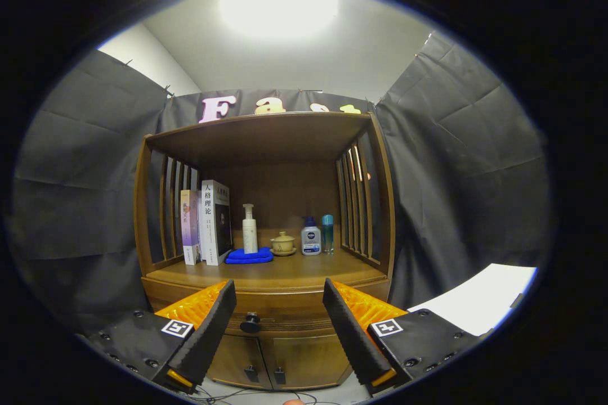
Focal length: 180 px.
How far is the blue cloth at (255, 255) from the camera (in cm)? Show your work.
Actual span ≈ 12.8 cm
Edge pixels: (227, 257), (272, 254)
Span in the image = √((272 − 227)² + (257 − 254)²) = 45 px
Distance from the camera = focal length × actual span ÷ span in the image = 180 × 12.8 ÷ 45 = 51.2 cm
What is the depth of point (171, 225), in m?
0.468
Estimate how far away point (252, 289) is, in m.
0.314
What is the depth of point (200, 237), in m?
0.501
